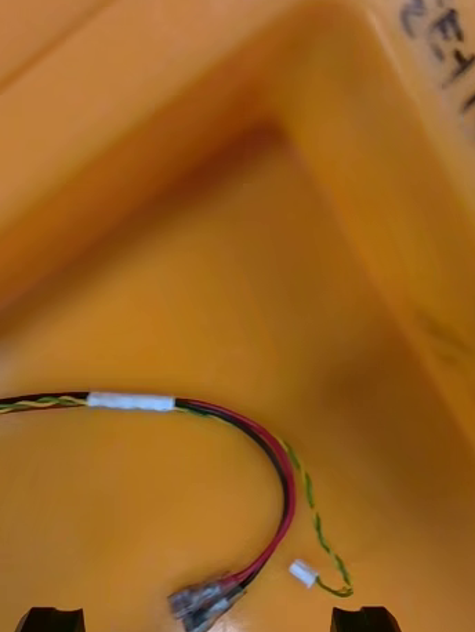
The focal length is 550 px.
Question: What distance is the spot at pixel column 155, row 594 from the camera at, in inches?
Answer: 6.6 in

Question: How far apart, point to point, are the spot at pixel column 225, row 440 and the spot at pixel column 355, row 571, in inches?
Answer: 2.5 in

Question: Camera distance of the spot at pixel column 355, row 571, in inches?
Answer: 6.7 in

Question: please estimate depth for the spot at pixel column 130, row 352
Give it in inches.
Answer: 6.1 in

